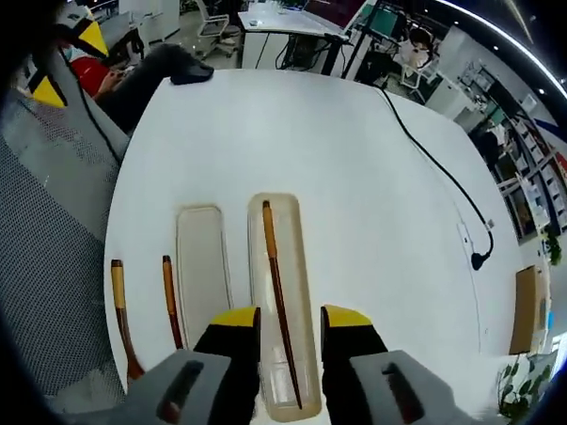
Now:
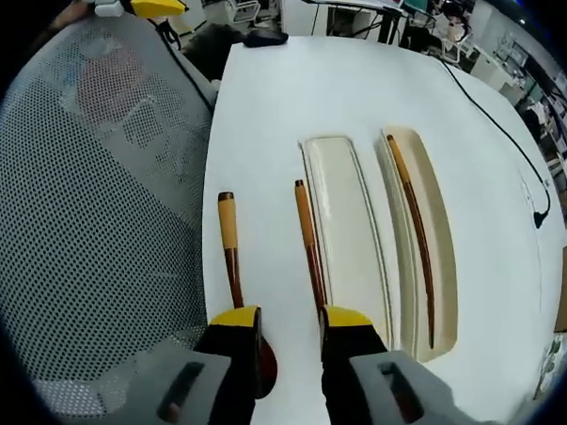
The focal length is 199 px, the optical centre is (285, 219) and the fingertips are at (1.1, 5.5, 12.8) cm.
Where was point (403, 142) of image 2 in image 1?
[282, 207]
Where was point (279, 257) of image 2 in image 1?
[154, 321]
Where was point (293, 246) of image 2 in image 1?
[161, 313]
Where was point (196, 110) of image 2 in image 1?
[103, 165]
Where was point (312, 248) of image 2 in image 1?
[174, 316]
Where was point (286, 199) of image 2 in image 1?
[159, 270]
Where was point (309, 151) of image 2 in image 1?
[179, 224]
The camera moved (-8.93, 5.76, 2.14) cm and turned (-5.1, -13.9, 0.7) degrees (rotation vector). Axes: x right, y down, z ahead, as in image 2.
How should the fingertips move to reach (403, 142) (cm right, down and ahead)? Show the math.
In image 1: (282, 207)
Lens distortion: too large to triangulate
Depth by eye ≈ 19.2 cm
Right of the camera ≈ 13.9 cm
Down from the camera ≈ -9.0 cm
Offset = (right, down, depth) - fingertips = (13.9, -9.0, 19.2) - (1.1, 5.5, 12.8) = (12.8, -14.5, 6.4) cm
Between the fingers? no
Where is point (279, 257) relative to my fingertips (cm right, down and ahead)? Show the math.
In image 1: (154, 321)
Lens distortion: too large to triangulate
Depth by eye ≈ 16.5 cm
Right of the camera = (x - centre x) · depth / focal length = (279 - 285) · 16.5 / 199 = -0.5 cm
Down from the camera = (y - centre y) · depth / focal length = (257 - 219) · 16.5 / 199 = 3.2 cm
Offset = (right, down, depth) - fingertips = (-0.5, 3.2, 16.5) - (1.1, 5.5, 12.8) = (-1.6, -2.3, 3.7) cm
Between the fingers? no
